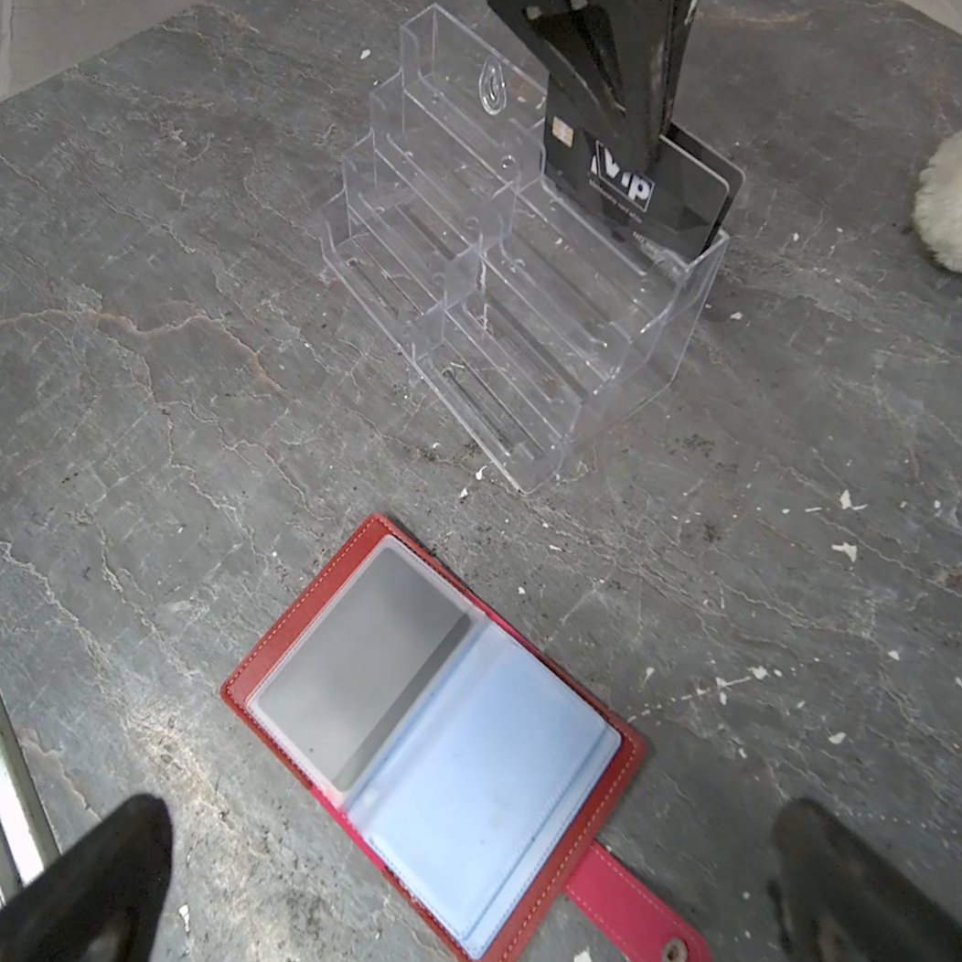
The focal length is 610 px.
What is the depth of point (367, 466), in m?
0.323
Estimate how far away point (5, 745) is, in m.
0.280
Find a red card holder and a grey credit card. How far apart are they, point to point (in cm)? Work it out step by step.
Red card holder: pixel (636, 924), depth: about 22.7 cm
Grey credit card: pixel (350, 681), depth: about 27.0 cm
Gap across the image: about 13.5 cm
Depth gap = 27.0 - 22.7 = 4.3 cm
Straight-line distance = sqrt(gap across the image^2 + depth gap^2) = sqrt(13.5^2 + 4.3^2) = 14.2 cm
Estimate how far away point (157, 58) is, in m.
0.477
